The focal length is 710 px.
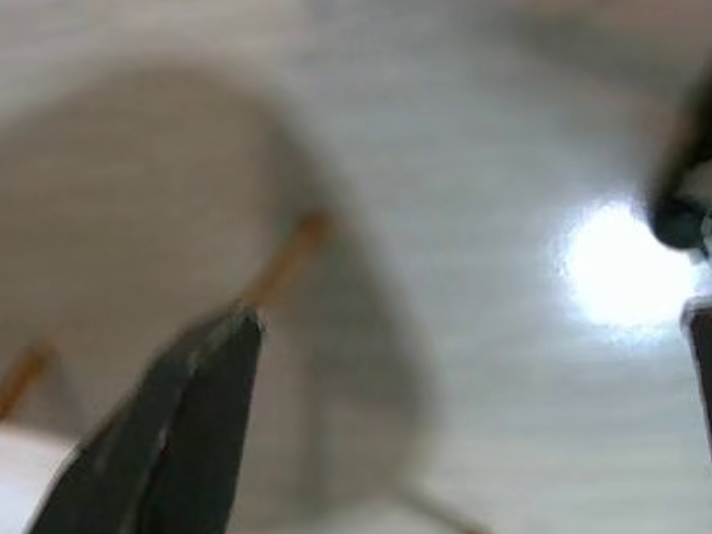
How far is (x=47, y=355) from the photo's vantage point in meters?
0.91

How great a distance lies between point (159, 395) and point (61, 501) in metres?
0.01

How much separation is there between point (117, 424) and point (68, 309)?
87.8 cm

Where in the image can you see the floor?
(442,245)

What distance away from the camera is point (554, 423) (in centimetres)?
69.1

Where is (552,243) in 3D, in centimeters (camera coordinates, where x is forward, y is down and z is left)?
(64.6, -2.2, -18.2)

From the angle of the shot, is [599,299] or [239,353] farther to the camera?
[599,299]

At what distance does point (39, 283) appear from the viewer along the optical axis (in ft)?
2.96

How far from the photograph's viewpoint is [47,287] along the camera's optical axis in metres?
0.90

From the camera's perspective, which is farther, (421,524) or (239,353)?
(421,524)

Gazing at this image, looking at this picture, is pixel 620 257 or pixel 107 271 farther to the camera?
pixel 107 271

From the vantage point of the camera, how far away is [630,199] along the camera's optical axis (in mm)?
611

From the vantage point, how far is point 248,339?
108 mm

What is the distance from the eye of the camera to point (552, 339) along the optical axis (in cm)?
66.7

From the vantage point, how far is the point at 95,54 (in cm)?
83.8

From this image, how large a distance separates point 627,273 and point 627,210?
0.06 m

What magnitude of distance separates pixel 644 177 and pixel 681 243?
67 millimetres

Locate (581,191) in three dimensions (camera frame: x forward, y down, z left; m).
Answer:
(0.623, -0.068, -0.203)
